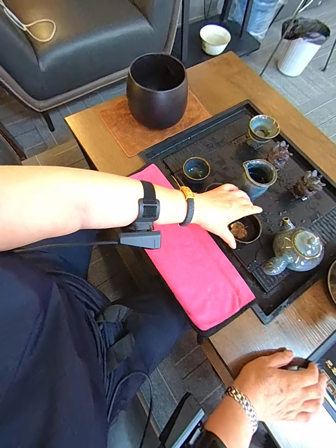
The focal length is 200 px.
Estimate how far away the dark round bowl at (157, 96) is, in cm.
50.9
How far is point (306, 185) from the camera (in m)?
0.467
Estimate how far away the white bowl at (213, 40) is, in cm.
133.9
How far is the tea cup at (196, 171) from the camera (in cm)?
50.0
